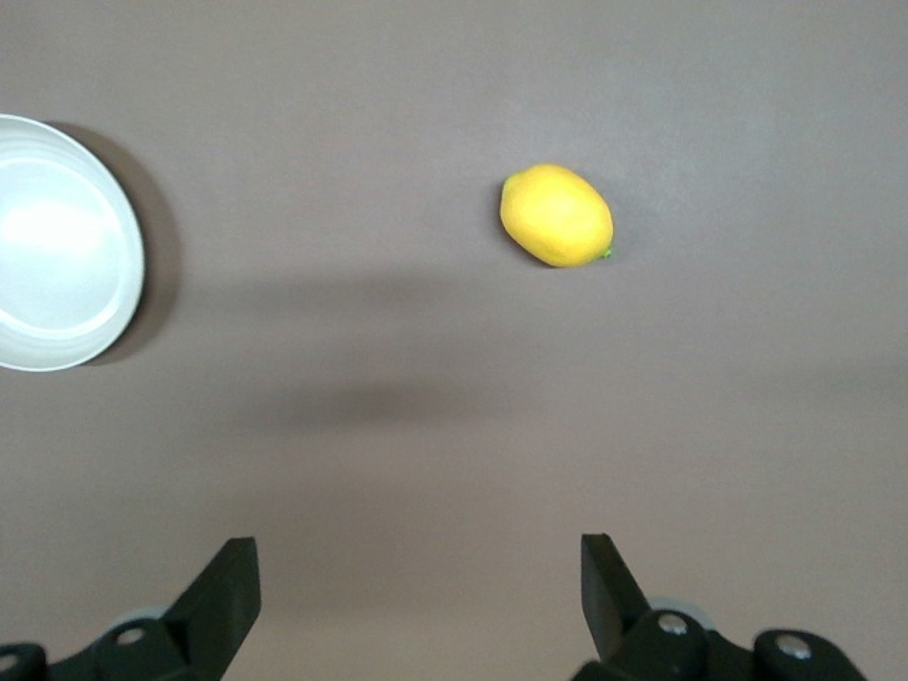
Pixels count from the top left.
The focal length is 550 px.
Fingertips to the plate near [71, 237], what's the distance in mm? The plate is located 430 millimetres from the end effector's fingertips.
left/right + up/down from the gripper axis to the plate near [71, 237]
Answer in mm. In the end effector's frame, pointing the fingers straight at the plate near [71, 237] calls for a shift of 296 millimetres to the left and 112 millimetres up.
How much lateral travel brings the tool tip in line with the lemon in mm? The arm's lateral step to align the jaws with the lemon is 81 millimetres to the right.
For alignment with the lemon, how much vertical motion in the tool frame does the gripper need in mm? Aligning the fingers with the lemon, as seen in the wrist camera, takes a vertical move of 121 millimetres up.
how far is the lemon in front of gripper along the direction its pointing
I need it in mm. For the fingertips to be even with the lemon, the arm must advance 228 millimetres.
